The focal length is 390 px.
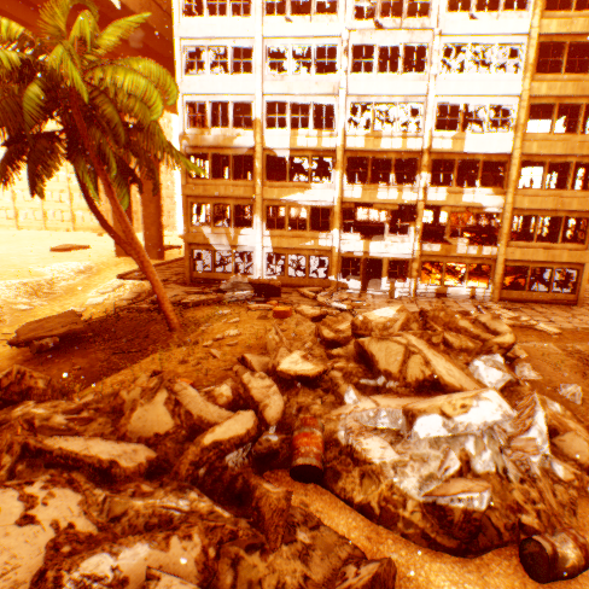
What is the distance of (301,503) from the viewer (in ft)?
19.2

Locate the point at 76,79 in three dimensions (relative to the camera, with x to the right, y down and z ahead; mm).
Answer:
(-6468, -6450, 12153)

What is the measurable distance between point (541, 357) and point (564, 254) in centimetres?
1183

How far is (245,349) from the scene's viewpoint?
11.6 metres

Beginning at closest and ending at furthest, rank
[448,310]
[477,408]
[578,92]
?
[477,408] < [448,310] < [578,92]

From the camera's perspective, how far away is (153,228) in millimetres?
35658

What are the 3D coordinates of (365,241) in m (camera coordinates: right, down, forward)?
(4.36, -3.16, 23.14)

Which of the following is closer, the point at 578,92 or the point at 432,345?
the point at 432,345

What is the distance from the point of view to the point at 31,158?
46.7ft

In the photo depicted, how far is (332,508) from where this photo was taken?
5.84m

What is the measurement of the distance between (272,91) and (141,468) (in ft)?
74.7

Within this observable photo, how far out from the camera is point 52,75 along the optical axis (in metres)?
13.4

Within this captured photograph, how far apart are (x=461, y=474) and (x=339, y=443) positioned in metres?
2.04

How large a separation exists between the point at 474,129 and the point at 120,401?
34.4 meters

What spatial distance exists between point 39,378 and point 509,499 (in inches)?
329

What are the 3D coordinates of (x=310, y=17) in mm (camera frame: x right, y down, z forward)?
(1017, -15626, 22004)

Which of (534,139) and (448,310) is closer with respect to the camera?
(448,310)

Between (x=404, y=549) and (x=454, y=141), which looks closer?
(x=404, y=549)

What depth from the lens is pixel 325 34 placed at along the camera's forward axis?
2192cm

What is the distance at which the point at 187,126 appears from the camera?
24.8 metres

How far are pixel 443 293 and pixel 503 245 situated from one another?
4.49 metres

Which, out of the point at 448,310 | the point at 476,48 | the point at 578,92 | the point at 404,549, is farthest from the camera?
the point at 476,48

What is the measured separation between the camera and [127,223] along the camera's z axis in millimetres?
14851
